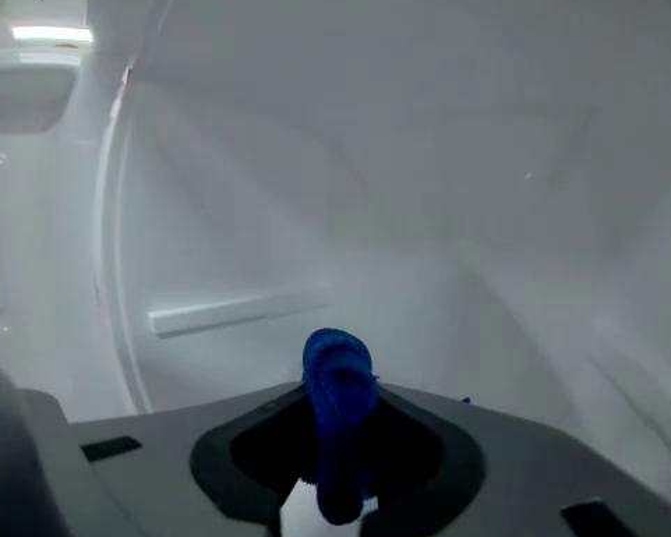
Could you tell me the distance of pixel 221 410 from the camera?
63mm

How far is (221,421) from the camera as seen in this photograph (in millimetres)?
55

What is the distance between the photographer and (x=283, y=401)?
0.075 metres

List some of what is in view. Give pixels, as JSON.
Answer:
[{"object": "pale cabinet wall", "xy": [486, 205]}, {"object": "thin ridge", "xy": [242, 314]}, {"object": "blue cloth", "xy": [339, 392]}]

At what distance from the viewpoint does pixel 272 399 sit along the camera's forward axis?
0.251ft
